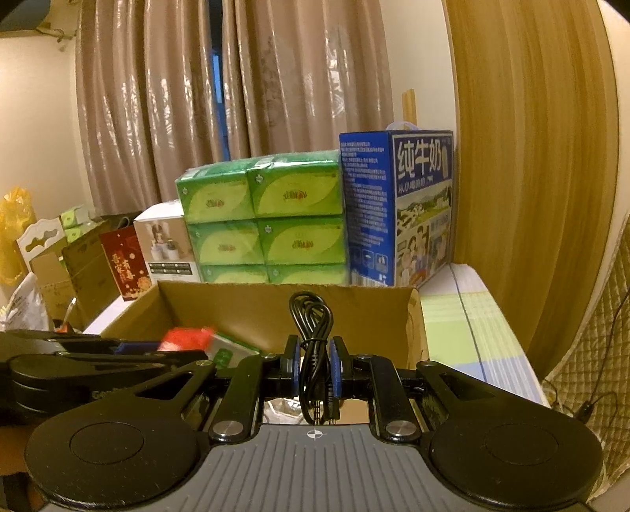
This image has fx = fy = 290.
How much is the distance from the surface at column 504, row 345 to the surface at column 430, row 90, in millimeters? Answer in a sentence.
A straight line from the surface at column 504, row 345 to the surface at column 430, row 90 would be 602 millimeters long.
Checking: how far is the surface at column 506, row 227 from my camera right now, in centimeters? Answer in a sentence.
From the viewpoint of this photo, the surface at column 506, row 227 is 55.6 centimeters away.
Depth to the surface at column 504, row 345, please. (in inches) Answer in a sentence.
Measured from the camera, the surface at column 504, row 345 is 14.9 inches away.
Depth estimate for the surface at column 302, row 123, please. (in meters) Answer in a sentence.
From the lens, the surface at column 302, row 123 is about 1.157 meters away.
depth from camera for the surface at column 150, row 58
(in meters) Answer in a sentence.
From where the picture was taken, the surface at column 150, row 58 is about 1.100 meters away.
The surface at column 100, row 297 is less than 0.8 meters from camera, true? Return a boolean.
false
